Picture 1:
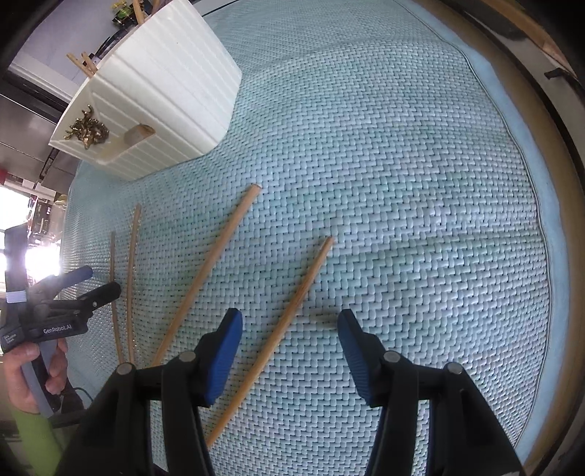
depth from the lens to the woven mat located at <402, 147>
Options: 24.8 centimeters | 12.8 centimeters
12.8 centimeters
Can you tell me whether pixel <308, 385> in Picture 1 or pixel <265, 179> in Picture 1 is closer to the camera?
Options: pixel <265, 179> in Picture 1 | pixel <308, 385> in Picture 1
pixel <308, 385> in Picture 1
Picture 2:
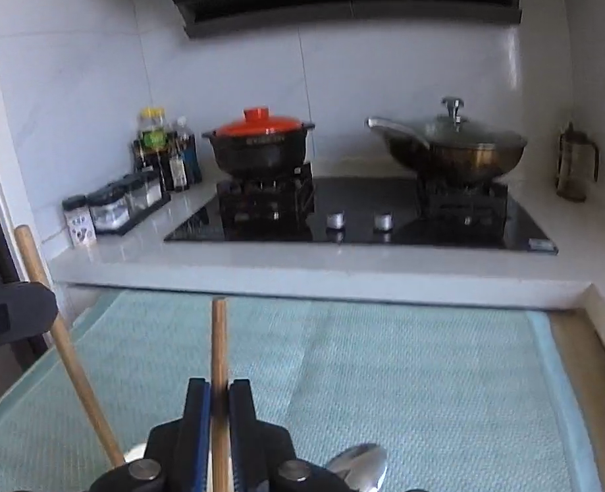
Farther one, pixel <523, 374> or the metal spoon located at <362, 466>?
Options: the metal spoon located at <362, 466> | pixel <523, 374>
pixel <523, 374>
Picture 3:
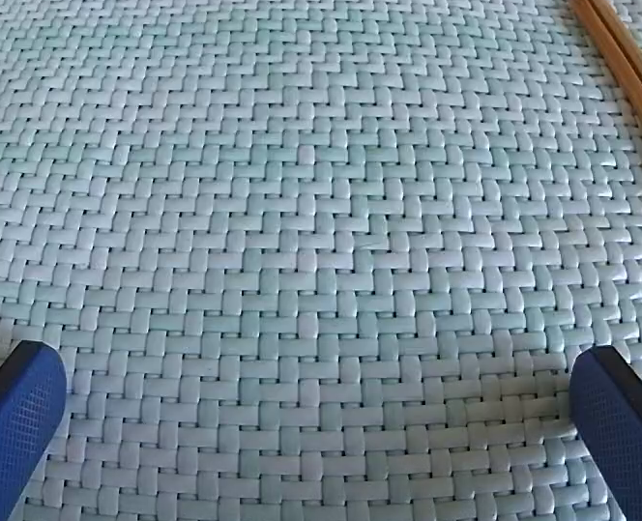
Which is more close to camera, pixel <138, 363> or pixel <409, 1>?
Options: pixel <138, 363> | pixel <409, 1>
pixel <138, 363>
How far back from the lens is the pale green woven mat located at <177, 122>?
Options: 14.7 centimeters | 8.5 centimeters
14.7 centimeters
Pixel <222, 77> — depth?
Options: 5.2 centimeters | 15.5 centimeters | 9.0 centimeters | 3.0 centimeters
15.5 centimeters
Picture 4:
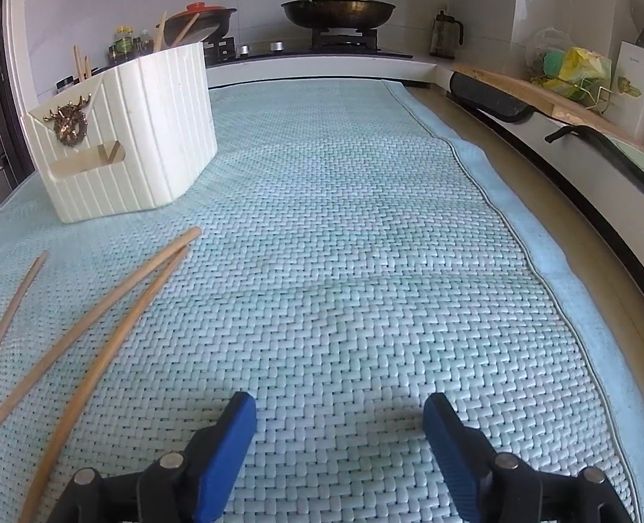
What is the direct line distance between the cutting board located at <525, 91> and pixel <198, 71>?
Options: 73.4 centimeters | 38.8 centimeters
38.8 centimeters
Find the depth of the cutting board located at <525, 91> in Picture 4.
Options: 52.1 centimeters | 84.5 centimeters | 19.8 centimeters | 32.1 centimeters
32.1 centimeters
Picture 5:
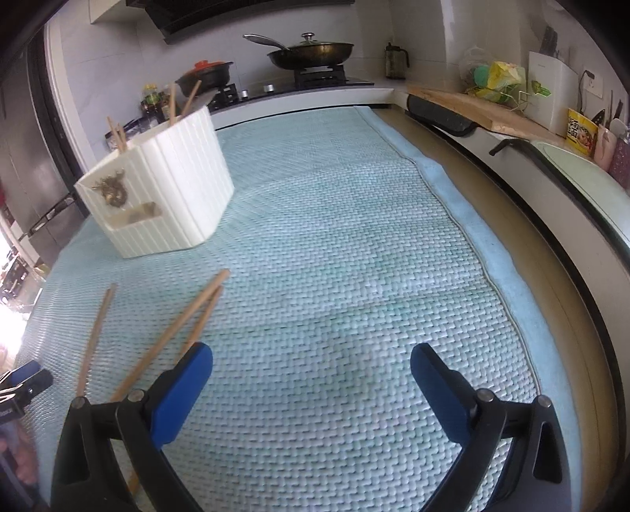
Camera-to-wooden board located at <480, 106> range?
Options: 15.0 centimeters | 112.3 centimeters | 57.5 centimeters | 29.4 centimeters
29.4 centimeters
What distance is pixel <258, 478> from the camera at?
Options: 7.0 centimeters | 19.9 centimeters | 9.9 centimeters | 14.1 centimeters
9.9 centimeters
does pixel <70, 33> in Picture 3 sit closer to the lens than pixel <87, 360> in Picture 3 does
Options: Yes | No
No
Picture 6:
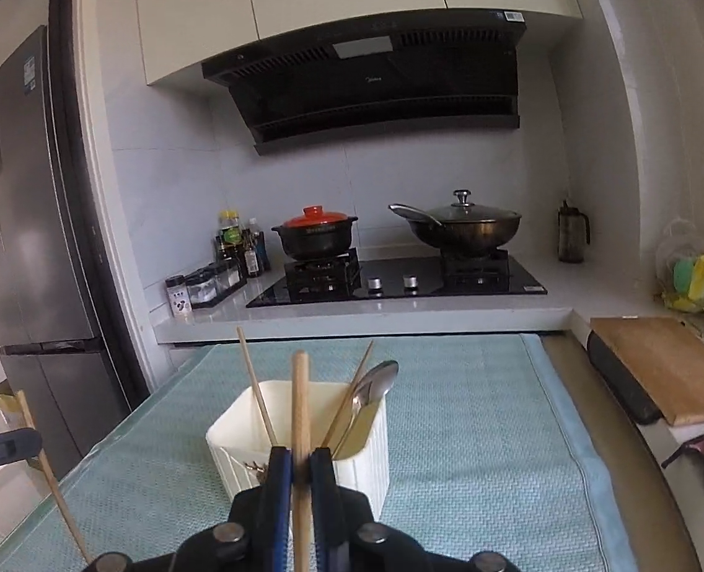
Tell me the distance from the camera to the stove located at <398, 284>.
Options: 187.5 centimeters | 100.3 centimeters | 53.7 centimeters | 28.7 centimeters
100.3 centimeters
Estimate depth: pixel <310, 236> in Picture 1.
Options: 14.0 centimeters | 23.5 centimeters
14.0 centimeters
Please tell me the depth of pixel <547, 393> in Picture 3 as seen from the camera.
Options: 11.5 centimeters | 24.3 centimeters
11.5 centimeters
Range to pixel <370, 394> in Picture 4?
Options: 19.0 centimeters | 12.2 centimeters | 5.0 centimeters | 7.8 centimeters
12.2 centimeters
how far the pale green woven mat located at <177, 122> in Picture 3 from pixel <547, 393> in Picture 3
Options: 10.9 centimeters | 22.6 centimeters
10.9 centimeters
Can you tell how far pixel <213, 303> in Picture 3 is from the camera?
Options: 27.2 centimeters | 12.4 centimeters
12.4 centimeters
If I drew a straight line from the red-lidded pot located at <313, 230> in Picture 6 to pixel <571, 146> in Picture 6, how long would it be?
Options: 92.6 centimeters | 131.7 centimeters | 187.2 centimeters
92.6 centimeters
